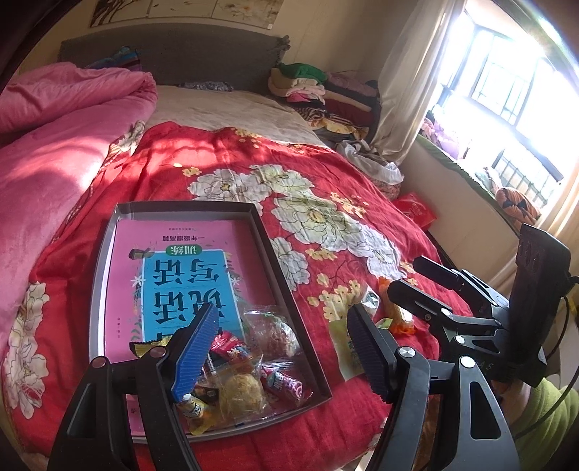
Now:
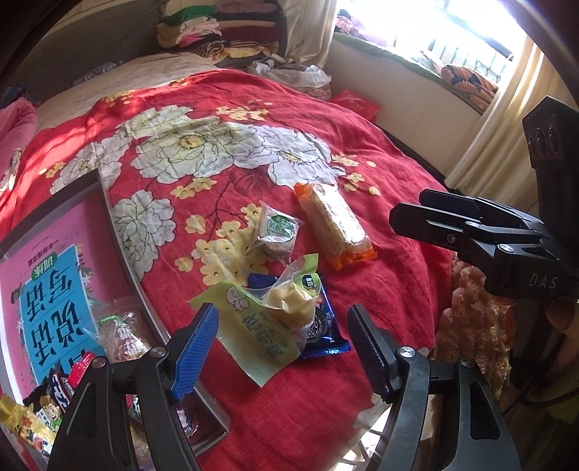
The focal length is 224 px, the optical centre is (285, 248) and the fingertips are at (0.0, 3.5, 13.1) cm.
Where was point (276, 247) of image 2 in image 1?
[368, 310]
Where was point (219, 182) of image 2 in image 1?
[339, 258]
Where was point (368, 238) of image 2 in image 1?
[413, 321]
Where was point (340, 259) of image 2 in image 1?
[396, 328]
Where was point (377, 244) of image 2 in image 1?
[416, 326]
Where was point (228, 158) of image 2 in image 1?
[343, 242]
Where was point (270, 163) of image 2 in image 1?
[368, 256]
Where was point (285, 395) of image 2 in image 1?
[353, 392]
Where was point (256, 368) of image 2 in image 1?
[345, 370]
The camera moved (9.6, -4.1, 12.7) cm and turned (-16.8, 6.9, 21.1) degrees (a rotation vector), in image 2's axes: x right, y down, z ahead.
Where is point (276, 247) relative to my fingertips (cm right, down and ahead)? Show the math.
Match in image 1: (368, 310)
Lens distortion: too large to triangulate
Estimated depth ≈ 18.5 cm
Right of the camera = (x - centre x) * depth / focal length = (276 - 285) * 18.5 / 224 = -0.7 cm
Down from the camera = (y - centre y) * depth / focal length = (247 - 248) * 18.5 / 224 = -0.1 cm
From the fingertips = (right, down, depth) - fingertips = (-0.7, -0.1, 18.5) - (0.0, 3.5, 13.1) = (-0.7, -3.6, 5.4) cm
Would the fingertips close on that exact spot? no
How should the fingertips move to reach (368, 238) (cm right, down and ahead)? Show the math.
Match in image 1: (413, 321)
Lens distortion: too large to triangulate
Estimated depth ≈ 20.7 cm
Right of the camera ≈ 8.2 cm
Down from the camera ≈ -0.9 cm
From the fingertips = (right, down, depth) - fingertips = (8.2, -0.9, 20.7) - (0.0, 3.5, 13.1) = (8.2, -4.4, 7.6) cm
Would the fingertips close on that exact spot? no
